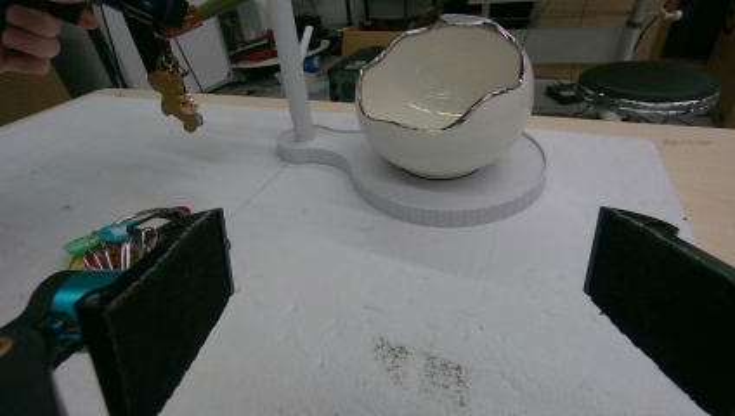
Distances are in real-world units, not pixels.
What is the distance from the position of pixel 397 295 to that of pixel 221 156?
0.265 m

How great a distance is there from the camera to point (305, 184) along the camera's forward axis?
1.112 feet

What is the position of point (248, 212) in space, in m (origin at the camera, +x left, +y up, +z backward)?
(0.098, -0.004, -0.312)

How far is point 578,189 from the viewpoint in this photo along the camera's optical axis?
0.981 ft

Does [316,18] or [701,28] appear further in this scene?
[316,18]

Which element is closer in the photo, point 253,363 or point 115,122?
point 253,363

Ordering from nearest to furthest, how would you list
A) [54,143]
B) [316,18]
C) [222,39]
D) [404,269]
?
[404,269]
[54,143]
[222,39]
[316,18]

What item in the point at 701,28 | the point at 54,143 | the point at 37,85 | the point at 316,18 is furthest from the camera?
the point at 316,18

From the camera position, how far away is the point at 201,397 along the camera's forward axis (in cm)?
18.6

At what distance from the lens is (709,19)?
189.8 cm

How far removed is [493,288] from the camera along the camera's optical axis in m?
0.227

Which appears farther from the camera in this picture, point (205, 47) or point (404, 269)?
point (205, 47)

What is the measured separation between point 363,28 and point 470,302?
8.793 feet

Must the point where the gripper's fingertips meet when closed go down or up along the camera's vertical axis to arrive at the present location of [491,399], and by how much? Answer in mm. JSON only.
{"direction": "down", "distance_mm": 83}

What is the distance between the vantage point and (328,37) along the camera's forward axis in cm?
287.0

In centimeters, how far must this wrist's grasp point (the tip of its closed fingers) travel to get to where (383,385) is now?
10.8

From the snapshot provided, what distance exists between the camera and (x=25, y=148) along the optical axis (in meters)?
0.466

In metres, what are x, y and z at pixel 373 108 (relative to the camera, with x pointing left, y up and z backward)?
(-0.005, 0.081, -0.308)

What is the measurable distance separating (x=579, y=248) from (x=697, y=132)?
248mm

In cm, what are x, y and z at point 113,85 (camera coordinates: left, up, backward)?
(82.1, 39.4, -121.0)

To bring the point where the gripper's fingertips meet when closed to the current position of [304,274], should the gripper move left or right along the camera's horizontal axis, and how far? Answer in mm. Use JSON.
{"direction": "left", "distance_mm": 50}

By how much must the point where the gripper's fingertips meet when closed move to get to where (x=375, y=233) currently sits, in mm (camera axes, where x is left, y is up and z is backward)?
(3, -12, -164)

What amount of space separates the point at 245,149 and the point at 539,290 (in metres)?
0.317

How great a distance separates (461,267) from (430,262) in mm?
20

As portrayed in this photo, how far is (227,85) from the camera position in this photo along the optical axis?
261.0cm

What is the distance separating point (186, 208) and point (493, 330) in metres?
0.258

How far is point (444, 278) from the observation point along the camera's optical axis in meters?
0.237
